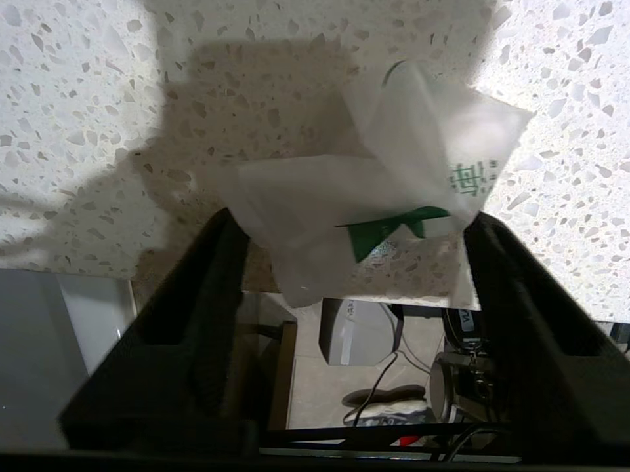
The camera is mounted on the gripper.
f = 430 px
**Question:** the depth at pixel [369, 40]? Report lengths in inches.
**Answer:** About 4.5 inches

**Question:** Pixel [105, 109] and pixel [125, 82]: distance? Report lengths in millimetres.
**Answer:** About 11 millimetres

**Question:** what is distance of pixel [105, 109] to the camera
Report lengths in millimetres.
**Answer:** About 126 millimetres

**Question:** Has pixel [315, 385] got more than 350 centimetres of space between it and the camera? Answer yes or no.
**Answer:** No

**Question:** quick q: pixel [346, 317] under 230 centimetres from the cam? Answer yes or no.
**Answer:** Yes

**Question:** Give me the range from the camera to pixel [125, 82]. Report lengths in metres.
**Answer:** About 0.122 metres

